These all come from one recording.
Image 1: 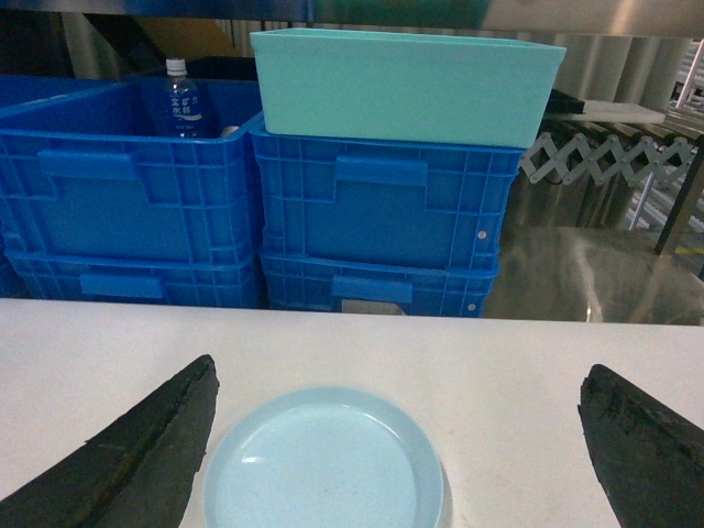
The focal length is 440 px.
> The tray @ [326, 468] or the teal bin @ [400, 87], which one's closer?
The tray.
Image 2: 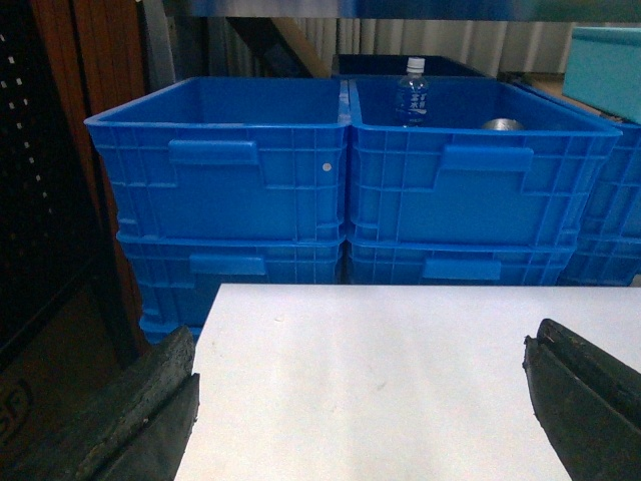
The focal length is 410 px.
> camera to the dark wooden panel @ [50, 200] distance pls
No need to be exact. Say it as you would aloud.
Eight hundred millimetres.
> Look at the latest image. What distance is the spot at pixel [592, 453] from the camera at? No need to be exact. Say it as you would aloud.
Seventy-eight millimetres.
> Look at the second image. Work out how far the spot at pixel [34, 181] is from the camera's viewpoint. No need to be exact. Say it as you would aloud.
Seven hundred sixty-one millimetres.
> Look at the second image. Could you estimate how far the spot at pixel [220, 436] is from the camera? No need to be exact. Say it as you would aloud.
Three hundred fifty-four millimetres.
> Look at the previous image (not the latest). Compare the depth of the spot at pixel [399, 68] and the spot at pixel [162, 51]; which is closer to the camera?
The spot at pixel [399, 68].
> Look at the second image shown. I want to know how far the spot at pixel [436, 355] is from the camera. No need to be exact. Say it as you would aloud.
Four hundred forty-four millimetres.
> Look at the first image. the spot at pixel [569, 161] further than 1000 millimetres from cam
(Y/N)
Y.
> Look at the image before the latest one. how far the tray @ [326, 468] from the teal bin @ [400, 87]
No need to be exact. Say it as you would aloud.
Three hundred seventy-four millimetres.
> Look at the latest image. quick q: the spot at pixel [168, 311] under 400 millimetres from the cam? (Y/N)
N.
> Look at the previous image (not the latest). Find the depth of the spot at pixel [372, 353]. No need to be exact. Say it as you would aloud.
Five hundred two millimetres.
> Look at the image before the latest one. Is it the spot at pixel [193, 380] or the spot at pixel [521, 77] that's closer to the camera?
The spot at pixel [193, 380].
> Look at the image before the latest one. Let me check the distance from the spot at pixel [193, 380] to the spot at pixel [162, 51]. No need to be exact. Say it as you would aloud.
One thousand four hundred thirty-eight millimetres.
